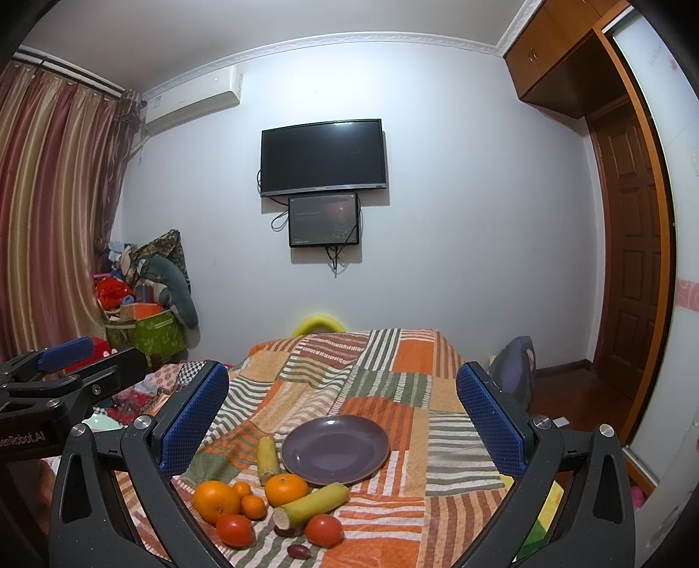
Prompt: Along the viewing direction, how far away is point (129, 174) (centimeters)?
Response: 159.8 centimeters

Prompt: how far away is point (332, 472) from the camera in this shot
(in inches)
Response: 14.7 inches

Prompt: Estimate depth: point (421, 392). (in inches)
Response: 24.2 inches

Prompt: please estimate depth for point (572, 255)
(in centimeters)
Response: 138.2 centimeters

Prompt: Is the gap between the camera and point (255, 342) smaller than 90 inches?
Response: yes

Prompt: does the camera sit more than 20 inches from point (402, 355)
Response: yes

